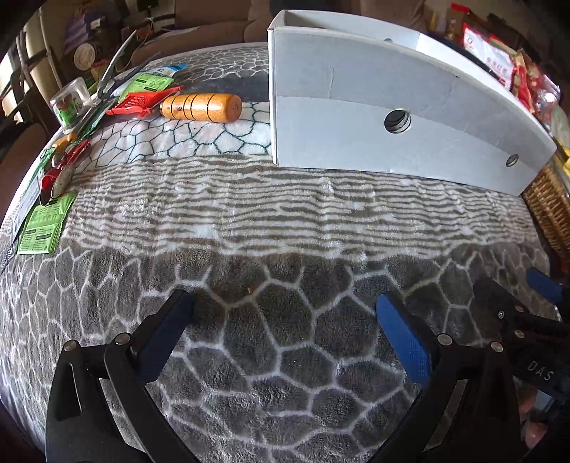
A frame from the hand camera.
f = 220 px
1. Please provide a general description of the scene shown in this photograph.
A surface covered with a grey and white patterned cloth stands before the camera, with black gripper fingers visible in the foreground. A white box rests toward the back, and various small items, including one with an orange ribbed handle, lie to the left. Colourful packages can be seen in the upper right corner.
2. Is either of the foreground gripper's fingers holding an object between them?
No, there is nothing held between the gripper's fingers.
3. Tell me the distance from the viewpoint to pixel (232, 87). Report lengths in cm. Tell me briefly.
From the viewpoint of this photo, pixel (232, 87) is 24.3 cm away.
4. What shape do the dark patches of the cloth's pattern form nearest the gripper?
They form irregular polygons, resembling a honeycomb.
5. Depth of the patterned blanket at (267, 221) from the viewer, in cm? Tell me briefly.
From the viewpoint of this photo, the patterned blanket at (267, 221) is 13.5 cm away.
